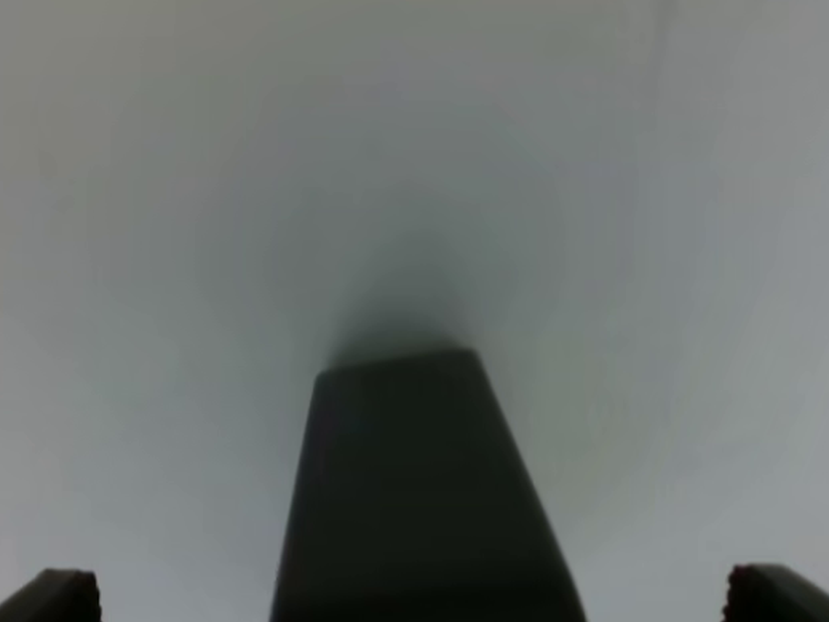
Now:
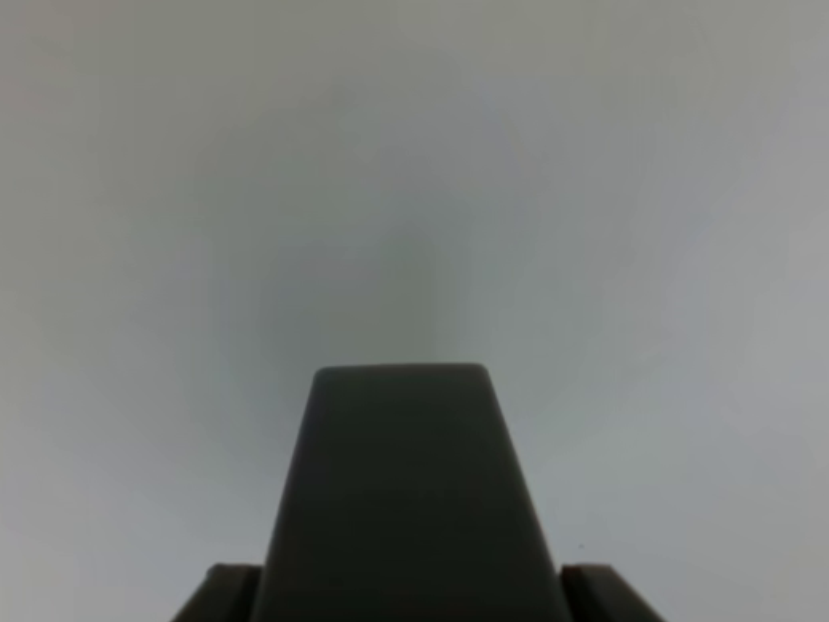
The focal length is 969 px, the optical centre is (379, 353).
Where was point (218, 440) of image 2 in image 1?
[244, 546]
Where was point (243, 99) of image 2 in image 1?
[260, 159]
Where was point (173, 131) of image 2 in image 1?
[183, 198]
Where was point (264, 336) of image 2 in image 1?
[293, 425]
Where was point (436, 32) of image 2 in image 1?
[475, 73]
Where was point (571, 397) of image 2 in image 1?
[652, 485]
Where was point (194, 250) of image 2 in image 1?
[210, 330]
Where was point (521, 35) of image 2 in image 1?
[573, 71]
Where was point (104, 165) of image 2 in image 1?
[108, 239]
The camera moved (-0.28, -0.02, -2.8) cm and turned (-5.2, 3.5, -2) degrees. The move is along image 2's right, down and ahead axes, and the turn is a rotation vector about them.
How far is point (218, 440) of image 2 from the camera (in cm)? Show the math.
In image 1: (244, 546)
Lens distortion: small
Corrected for the turn = (244, 546) rotated by (5.2, -3.5, 2) degrees = (180, 452)
Shift in x = 180 - 218 = -38 px
Pixels from centre = 180 - 379 = -199 px
Depth = (focal length * move right - pixels from centre * move ahead) / shift = (969 * (-0.28) - (-199) * (-2.8)) / (-38) = (-271.32 - 557.2) / (-38) = -828.52 / (-38) = 21.8 cm
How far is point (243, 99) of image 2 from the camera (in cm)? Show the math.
In image 1: (260, 159)
Lens distortion: small
Corrected for the turn = (260, 159) rotated by (5.2, -3.5, 2) degrees = (205, 58)
Shift in y = 58 - 99 = -41 px
Pixels from centre = 58 - 353 = -295 px
Depth = (focal length * move down - pixels from centre * move ahead) / shift = (969 * (-0.02) - (-295) * (-2.8)) / (-41) = (-19.38 - 826) / (-41) = -845.38 / (-41) = 20.6 cm
